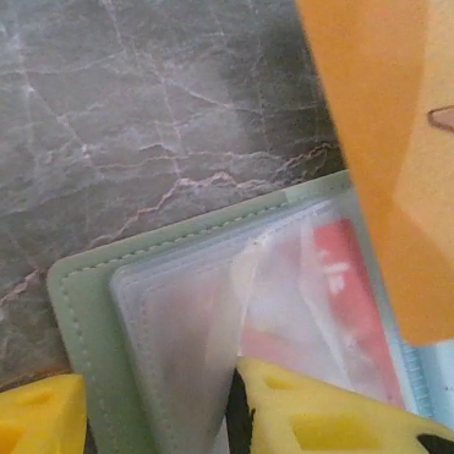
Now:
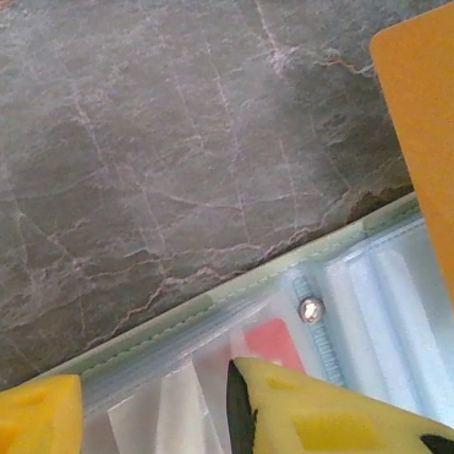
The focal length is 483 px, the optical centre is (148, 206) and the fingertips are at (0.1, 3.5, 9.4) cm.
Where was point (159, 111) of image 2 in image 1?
[183, 2]
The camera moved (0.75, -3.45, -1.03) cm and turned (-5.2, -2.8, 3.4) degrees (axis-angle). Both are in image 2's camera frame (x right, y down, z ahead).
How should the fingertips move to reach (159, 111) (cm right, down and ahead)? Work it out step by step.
Match in image 1: (183, 2)
Lens distortion: small
Corrected for the turn = (183, 2) rotated by (5.2, 2.8, -3.4) degrees = (195, -55)
Shift in y = -55 - 111 = -166 px
Pixels from centre = -55 - 206 = -261 px
Depth = (focal length * move down - pixels from centre * move ahead) / shift = (483 * (-3.45) - (-261) * (-1.03)) / (-166) = (-1666.35 - 268.83) / (-166) = -1935.18 / (-166) = 11.7 cm
Right of the camera = (x - centre x) * depth / focal length = (159 - 148) * 11.7 / 483 = 0.3 cm
Down from the camera = (y - centre y) * depth / focal length = (111 - 206) * 11.7 / 483 = -2.3 cm
From the fingertips = (right, down, depth) - fingertips = (0.3, -2.3, 11.7) - (0.1, 3.5, 9.4) = (0.2, -5.8, 2.3) cm
Would closing now pinch that exact spot? no
